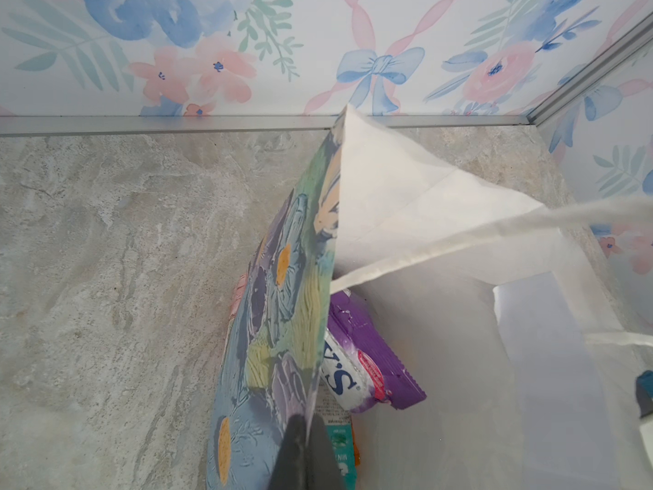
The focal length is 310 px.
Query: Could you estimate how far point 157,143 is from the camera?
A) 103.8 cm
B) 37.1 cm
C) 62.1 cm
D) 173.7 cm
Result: B
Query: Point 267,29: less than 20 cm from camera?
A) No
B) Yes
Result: A
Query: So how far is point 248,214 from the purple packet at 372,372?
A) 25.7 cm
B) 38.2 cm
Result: A
